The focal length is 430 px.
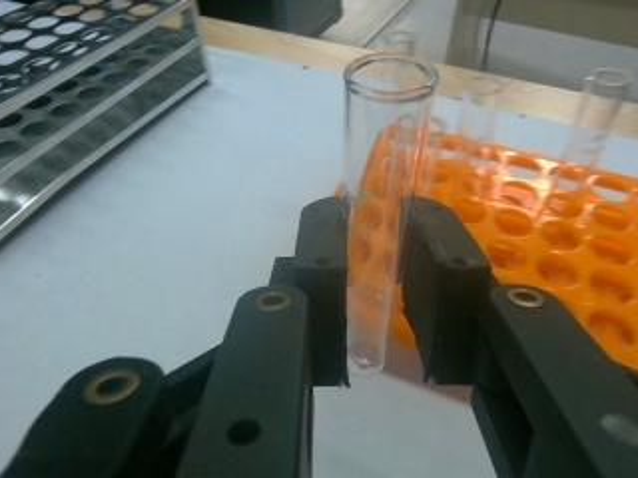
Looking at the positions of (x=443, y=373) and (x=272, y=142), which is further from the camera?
(x=272, y=142)

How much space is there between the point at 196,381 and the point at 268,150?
27.5 cm

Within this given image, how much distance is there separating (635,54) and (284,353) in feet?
8.064

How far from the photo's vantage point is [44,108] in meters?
0.281

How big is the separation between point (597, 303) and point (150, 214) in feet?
0.834

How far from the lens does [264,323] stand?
6.8 centimetres

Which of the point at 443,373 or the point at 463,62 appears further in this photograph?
the point at 463,62

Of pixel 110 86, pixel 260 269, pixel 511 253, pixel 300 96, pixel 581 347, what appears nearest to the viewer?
pixel 581 347

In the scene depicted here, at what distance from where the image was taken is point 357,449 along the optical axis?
0.186 m

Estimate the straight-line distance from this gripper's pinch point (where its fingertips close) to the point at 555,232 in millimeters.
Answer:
135

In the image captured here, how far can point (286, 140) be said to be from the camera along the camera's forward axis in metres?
0.335

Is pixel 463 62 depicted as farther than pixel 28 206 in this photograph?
Yes

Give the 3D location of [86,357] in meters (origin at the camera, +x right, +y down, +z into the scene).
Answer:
(-0.114, 0.059, 0.220)

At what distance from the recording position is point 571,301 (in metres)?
0.174

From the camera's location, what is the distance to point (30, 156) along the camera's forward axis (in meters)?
0.264

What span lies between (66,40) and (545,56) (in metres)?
2.074

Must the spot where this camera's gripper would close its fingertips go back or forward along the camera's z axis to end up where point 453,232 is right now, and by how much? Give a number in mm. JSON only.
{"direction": "back", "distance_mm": 24}

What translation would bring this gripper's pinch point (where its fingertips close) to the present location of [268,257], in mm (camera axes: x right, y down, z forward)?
(-45, 5, 146)

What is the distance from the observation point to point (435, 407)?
19.6 cm

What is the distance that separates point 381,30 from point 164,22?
6.441ft

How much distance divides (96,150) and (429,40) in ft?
6.653

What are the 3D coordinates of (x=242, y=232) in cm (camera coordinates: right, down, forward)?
(-4.7, -0.4, 27.3)

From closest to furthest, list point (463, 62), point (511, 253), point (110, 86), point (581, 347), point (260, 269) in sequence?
point (581, 347)
point (511, 253)
point (260, 269)
point (110, 86)
point (463, 62)

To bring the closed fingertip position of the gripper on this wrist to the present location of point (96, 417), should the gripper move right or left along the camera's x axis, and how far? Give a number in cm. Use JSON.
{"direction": "left", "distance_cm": 4.2}

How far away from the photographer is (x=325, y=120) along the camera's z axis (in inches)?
13.85

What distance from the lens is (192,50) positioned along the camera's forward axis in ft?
1.192

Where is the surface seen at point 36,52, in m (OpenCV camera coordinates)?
(-0.175, -0.116, 0.277)
